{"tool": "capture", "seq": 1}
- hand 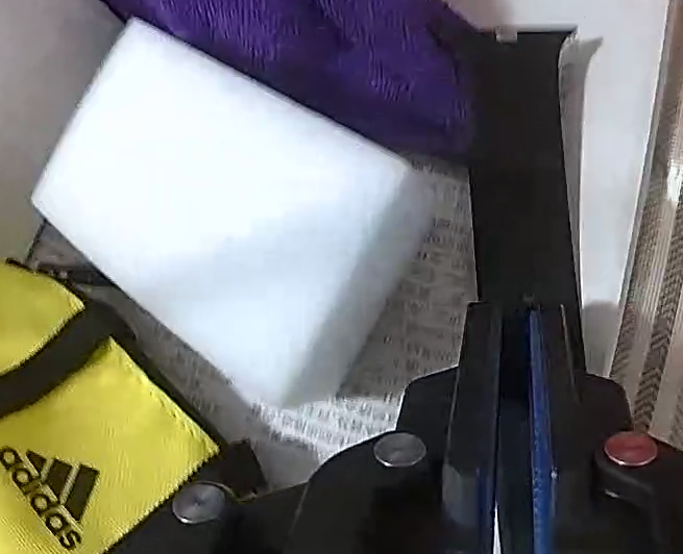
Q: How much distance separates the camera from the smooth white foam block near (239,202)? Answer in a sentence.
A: The distance between the camera and the smooth white foam block near (239,202) comes out to 4.8 inches.
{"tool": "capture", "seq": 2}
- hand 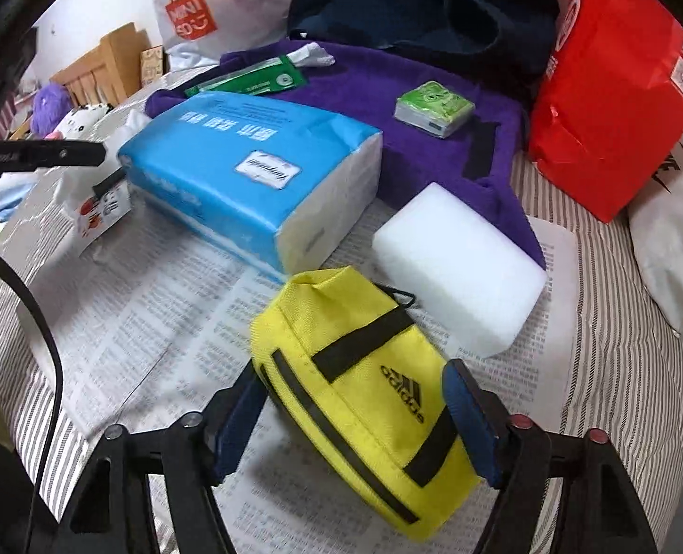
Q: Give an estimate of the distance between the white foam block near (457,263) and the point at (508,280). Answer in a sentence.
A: The distance from the white foam block near (457,263) to the point at (508,280) is 1.0 inches.
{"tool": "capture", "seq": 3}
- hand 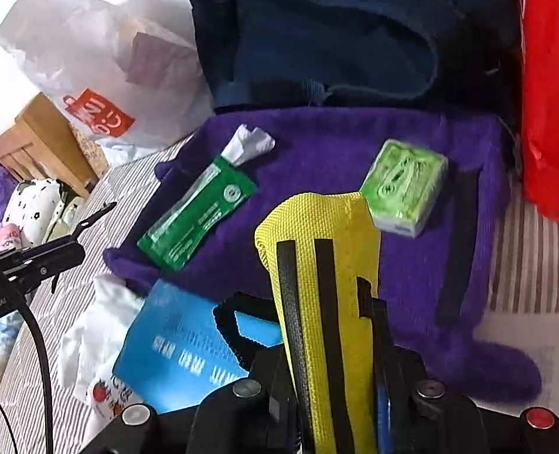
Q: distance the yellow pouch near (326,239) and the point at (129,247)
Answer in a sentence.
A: Measured point to point, the yellow pouch near (326,239) and the point at (129,247) are 12.4 inches apart.
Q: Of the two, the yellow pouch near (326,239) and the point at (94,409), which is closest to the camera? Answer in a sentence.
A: Comparing the yellow pouch near (326,239) with the point at (94,409), the nearer to the camera is the yellow pouch near (326,239).
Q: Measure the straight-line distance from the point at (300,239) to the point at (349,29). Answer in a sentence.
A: The segment joining the point at (300,239) and the point at (349,29) has a length of 13.4 inches.
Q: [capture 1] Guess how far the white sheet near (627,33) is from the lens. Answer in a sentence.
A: The distance between the camera and the white sheet near (627,33) comes out to 5.3 inches.
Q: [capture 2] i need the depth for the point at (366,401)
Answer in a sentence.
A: The point at (366,401) appears at a camera distance of 3.4 inches.
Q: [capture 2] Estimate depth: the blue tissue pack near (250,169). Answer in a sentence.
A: Relative to the camera, the blue tissue pack near (250,169) sits at a depth of 4.5 inches.
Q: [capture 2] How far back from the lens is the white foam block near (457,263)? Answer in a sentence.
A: The white foam block near (457,263) has a depth from the camera of 4.8 inches.
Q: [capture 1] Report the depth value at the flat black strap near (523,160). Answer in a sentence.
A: The range from the camera to the flat black strap near (523,160) is 5.2 inches.
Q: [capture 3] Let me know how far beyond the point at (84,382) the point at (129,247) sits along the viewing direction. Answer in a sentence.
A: The depth gap between the point at (84,382) and the farther point at (129,247) is 2.2 inches.
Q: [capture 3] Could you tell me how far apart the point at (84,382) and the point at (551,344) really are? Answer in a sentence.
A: Taking depth into account, the point at (84,382) and the point at (551,344) are 15.4 inches apart.
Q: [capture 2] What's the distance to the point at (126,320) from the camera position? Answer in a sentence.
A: Seen from the camera, the point at (126,320) lies at a depth of 5.4 inches.
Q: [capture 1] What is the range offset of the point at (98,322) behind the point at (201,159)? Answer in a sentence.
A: The depth of the point at (98,322) exceeds that of the point at (201,159) by 0.8 inches.
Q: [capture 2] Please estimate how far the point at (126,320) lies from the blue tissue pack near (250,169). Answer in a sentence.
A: The distance of the point at (126,320) from the blue tissue pack near (250,169) is about 4.6 inches.
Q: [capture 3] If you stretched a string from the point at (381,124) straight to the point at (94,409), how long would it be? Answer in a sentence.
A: Going straight from the point at (381,124) to the point at (94,409) covers 15.1 inches.
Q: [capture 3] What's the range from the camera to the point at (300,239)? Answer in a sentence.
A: The point at (300,239) sits 3.5 inches from the camera.
